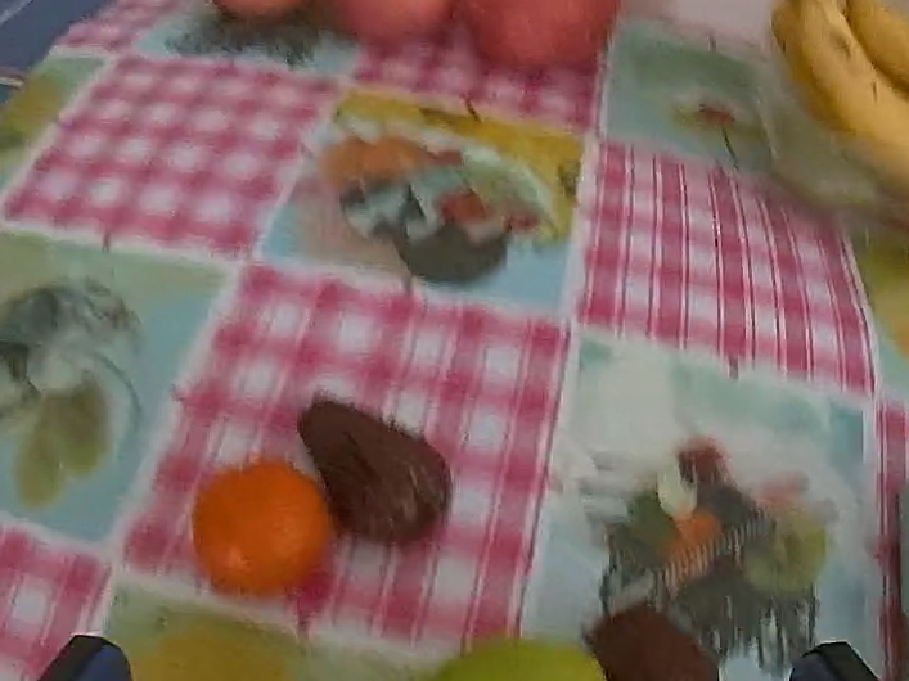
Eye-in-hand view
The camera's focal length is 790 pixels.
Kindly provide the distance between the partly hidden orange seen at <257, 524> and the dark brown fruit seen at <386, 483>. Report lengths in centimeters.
About 3.7 centimeters apart.

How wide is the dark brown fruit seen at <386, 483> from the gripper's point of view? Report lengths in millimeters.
About 46 millimeters.

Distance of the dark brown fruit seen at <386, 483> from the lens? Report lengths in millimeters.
It's about 216 millimeters away.

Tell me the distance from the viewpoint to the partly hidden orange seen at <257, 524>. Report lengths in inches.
8.1 inches from the camera.

